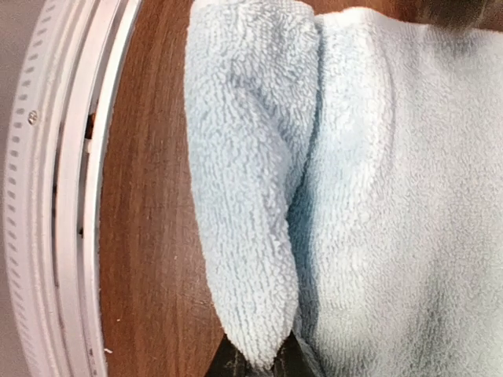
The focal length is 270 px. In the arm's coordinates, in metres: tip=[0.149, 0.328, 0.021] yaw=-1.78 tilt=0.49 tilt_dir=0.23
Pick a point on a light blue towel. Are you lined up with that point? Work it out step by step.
Light blue towel: pixel (344, 131)
Where the gripper would land: (266, 314)
Offset right in the image: about 0.031 m
Offset up in the image: about 0.072 m
Image right, in the arm's axes = (cos(yaw), sin(yaw)) = (cos(-1.78), sin(-1.78)) = (-0.208, -0.978)
Image up, in the arm's axes = (-sin(yaw), cos(yaw)) = (0.978, -0.208)
Move = offset right * image right + offset up * image up = 0.031 * (-0.208, -0.978) + 0.072 * (0.978, -0.208) = (0.064, -0.045) m
Goal = tip + move = (0.149, 0.328) + (0.064, -0.045) = (0.213, 0.283) m
Distance to move = sqrt(0.064^2 + (-0.045)^2) = 0.078 m
Lined up (within 0.02 m)? 0.078 >= 0.02, so no
